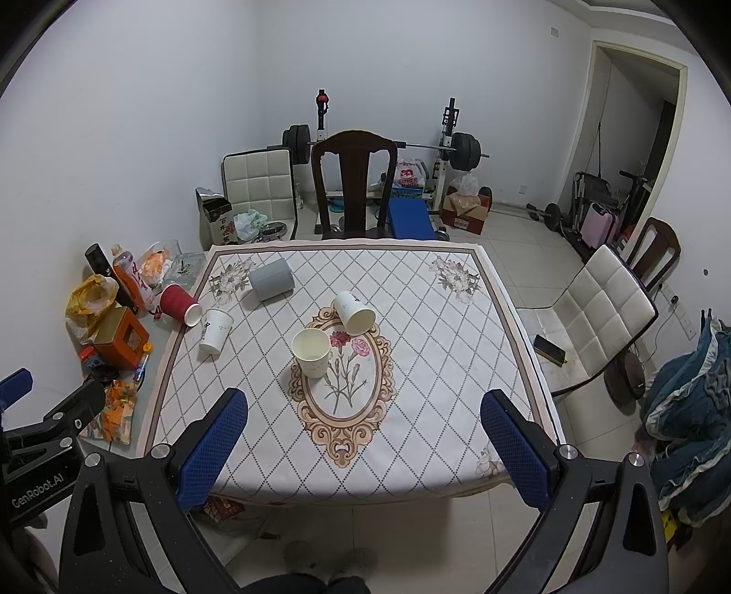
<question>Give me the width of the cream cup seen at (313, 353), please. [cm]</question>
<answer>7.1 centimeters, roughly.</answer>
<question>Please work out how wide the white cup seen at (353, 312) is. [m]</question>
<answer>It measures about 0.066 meters.</answer>
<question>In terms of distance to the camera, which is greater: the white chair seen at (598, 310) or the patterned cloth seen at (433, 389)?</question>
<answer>It's the white chair.</answer>
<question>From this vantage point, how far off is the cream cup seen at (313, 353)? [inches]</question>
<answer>The camera is 20.8 inches from the cream cup seen at (313, 353).</answer>
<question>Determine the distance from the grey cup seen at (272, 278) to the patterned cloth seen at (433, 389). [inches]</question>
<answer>Roughly 17.8 inches in a straight line.</answer>
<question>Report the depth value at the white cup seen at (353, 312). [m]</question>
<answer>Looks like 0.595 meters.</answer>
